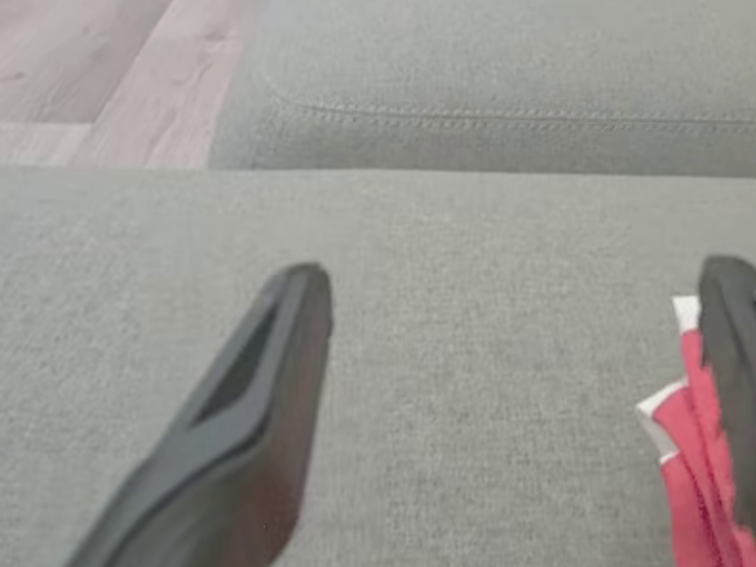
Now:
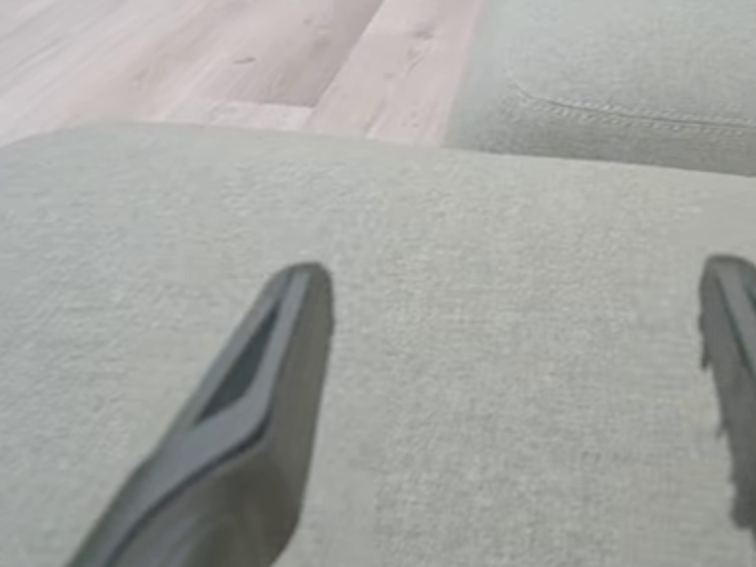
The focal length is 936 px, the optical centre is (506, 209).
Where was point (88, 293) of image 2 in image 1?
out of view
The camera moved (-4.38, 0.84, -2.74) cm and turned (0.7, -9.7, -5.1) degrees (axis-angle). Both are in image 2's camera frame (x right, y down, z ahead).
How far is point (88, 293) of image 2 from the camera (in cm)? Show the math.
Match in image 1: out of view, so can't triangulate
Depth by eye ≈ 33.0 cm
